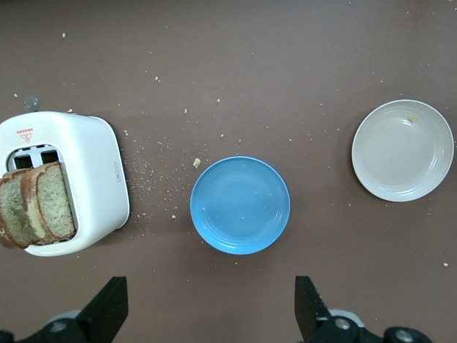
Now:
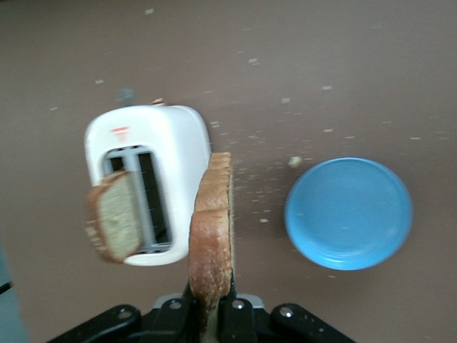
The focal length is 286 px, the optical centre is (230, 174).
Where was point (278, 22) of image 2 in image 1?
[176, 47]
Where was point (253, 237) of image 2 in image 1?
[165, 232]
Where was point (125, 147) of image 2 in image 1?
[30, 146]
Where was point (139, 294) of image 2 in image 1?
[58, 299]
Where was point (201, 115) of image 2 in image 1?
[112, 125]
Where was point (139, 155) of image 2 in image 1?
[44, 154]
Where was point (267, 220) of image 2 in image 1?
[176, 216]
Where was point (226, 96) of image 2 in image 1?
[135, 107]
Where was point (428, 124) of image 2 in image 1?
[298, 129]
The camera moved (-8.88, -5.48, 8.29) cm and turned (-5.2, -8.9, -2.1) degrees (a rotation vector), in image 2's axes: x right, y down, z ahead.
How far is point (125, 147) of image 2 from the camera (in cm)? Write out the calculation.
In image 1: (30, 146)
Lens distortion: small
Without the rotation = (30, 146) rotated by (5.2, 8.9, 2.1) degrees = (89, 117)
Parallax in x = 89 − 125 = -36 px
Pixels from centre = 89 − 230 = -141 px
Depth = (focal length × move right − pixels from centre × move ahead) / parallax = (286 × (-8.88) − (-141) × 8.29) / (-36) = (-2539.68 − (-1168.89)) / (-36) = -1370.79 / (-36) = 38.1 cm
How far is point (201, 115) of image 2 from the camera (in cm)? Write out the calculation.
In image 1: (112, 125)
Lens distortion: small
Without the rotation = (112, 125) rotated by (5.2, 8.9, 2.1) degrees = (162, 97)
Parallax in x = 162 − 201 = -39 px
Pixels from centre = 162 − 230 = -68 px
Depth = (focal length × move right − pixels from centre × move ahead) / parallax = (286 × (-8.88) − (-68) × 8.29) / (-39) = (-2539.68 − (-563.72)) / (-39) = -1975.96 / (-39) = 50.7 cm
